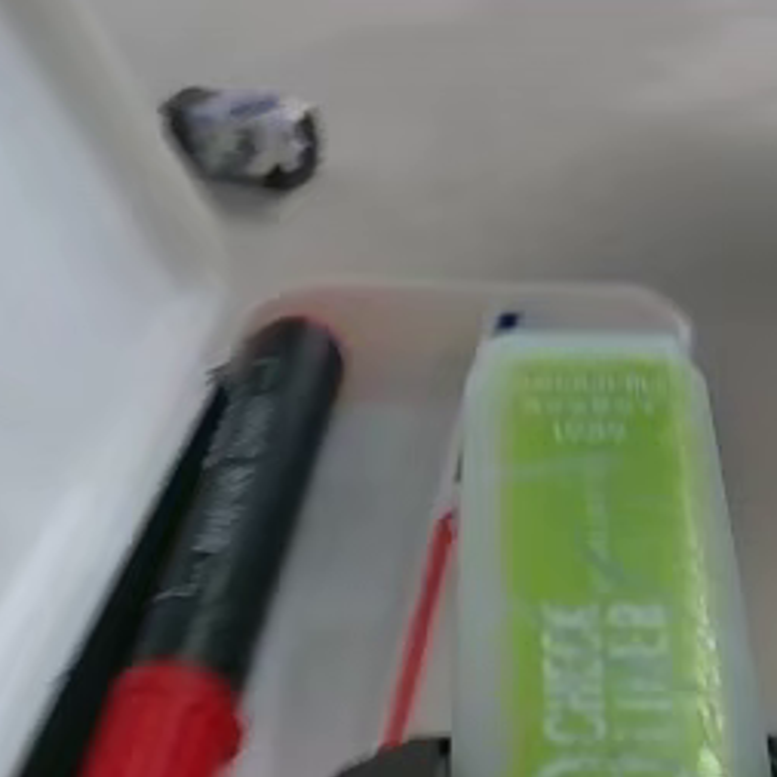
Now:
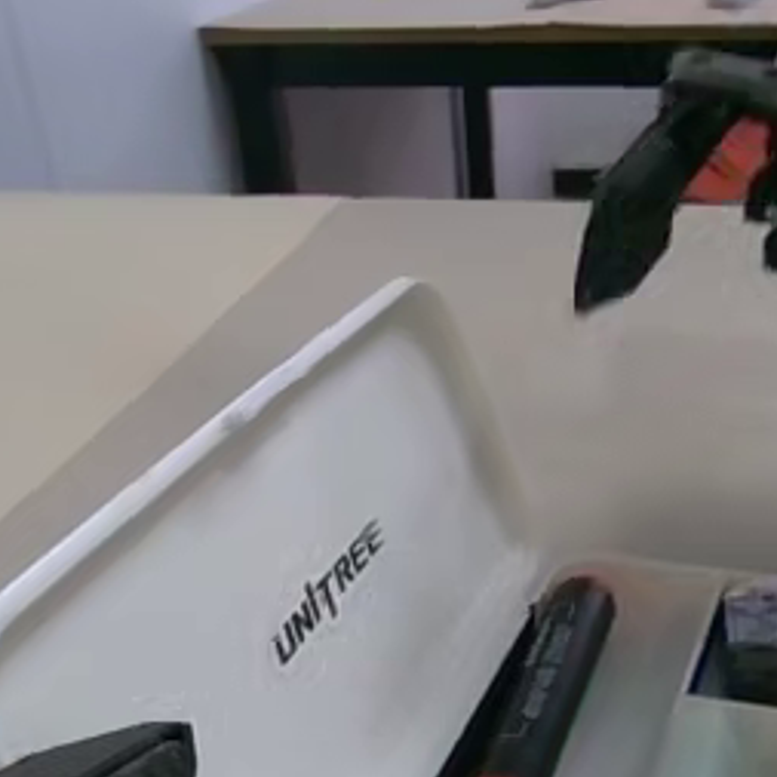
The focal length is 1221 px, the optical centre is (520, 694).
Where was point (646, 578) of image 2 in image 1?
[387, 309]
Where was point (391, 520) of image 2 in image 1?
out of view
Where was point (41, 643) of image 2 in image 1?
out of view
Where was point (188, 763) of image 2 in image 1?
on the gripper
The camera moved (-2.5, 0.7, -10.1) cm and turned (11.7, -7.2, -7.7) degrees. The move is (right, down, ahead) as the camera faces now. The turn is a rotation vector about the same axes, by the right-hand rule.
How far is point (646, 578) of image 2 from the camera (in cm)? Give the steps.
Same point in image 1: (387, 309)
Lens distortion: small
Without the rotation = (387, 309) rotated by (-11.7, 7.2, 7.7) degrees = (577, 567)
Shift in x = 577 − 646 = -69 px
Pixels from centre = 577 − 520 = 57 px
Depth = (focal length × move right − pixels from centre × move ahead) / shift = (1221 × (-2.5) − 57 × (-10.1)) / (-69) = (-3052.5 − (-575.7)) / (-69) = -2476.8 / (-69) = 35.9 cm
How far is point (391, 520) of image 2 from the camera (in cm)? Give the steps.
Same point in image 1: out of view, so can't triangulate
Depth by eye ≈ 30.0 cm
